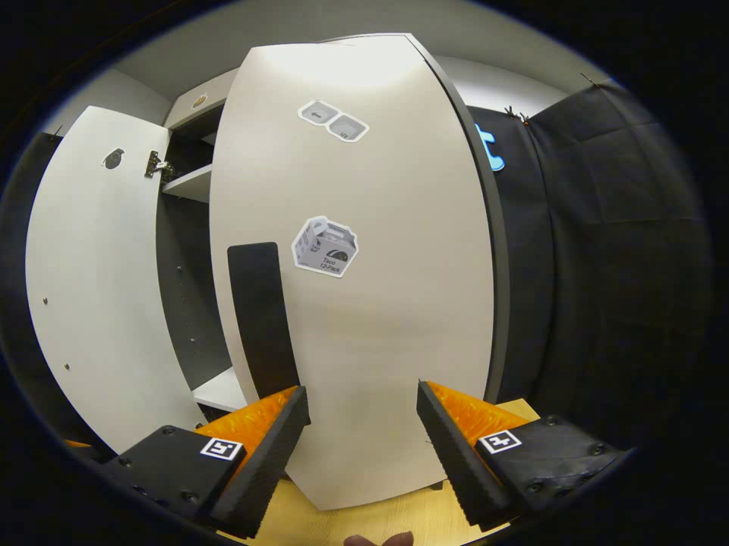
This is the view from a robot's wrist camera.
Out of the surface at column 194, row 390 and the surface at column 392, row 139, which one is the farther away? Tell me briefly. -> The surface at column 194, row 390 lies farther out.
Out of the surface at column 438, row 410 and the surface at column 403, row 228, which one is the farther away? Tell me briefly. -> The surface at column 403, row 228 lies farther out.
Report the depth value at the surface at column 440, row 374. Roughly is fine. Tell me briefly. -> I'd say 22 centimeters.
How far off is the surface at column 194, row 390 from the surface at column 438, row 410? Roughly is fine. Tell me briefly. -> Roughly 50 centimeters in a straight line.
how far away is the surface at column 474, row 228 from the camera in this shot
Roughly is fine. Tell me briefly. -> Around 22 centimeters.
Work out how far the surface at column 385, row 312 is from the camera's viewpoint. Roughly is fine. Tell me briefly. -> Its depth is about 22 centimeters.
